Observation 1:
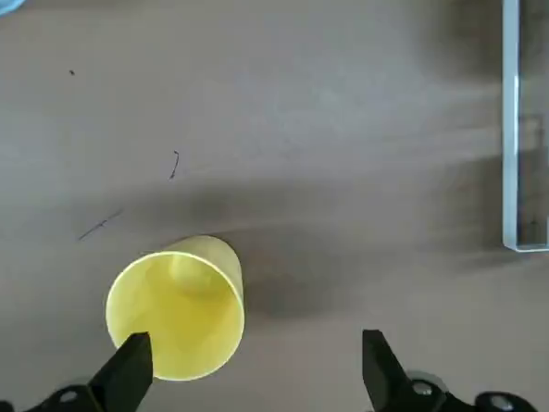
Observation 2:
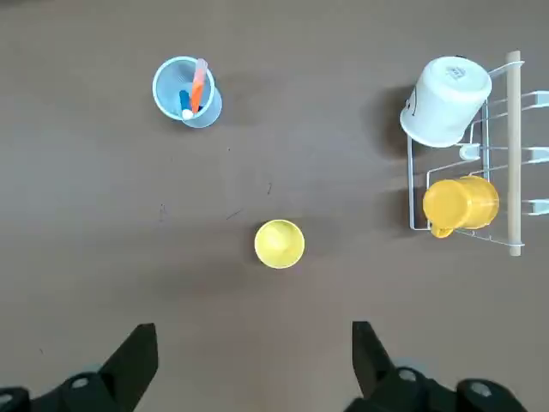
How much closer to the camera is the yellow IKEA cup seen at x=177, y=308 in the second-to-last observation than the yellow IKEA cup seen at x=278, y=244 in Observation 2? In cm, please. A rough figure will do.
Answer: 31 centimeters
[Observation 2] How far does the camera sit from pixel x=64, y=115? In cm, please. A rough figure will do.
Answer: ~58 centimeters
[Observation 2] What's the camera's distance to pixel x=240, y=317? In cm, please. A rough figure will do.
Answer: ~60 centimeters
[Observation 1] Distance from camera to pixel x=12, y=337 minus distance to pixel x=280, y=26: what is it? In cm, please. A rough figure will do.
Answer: ~4 centimeters
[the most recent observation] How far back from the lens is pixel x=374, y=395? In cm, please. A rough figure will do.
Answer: ~9 centimeters
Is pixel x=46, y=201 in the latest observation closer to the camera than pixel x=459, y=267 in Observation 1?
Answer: no
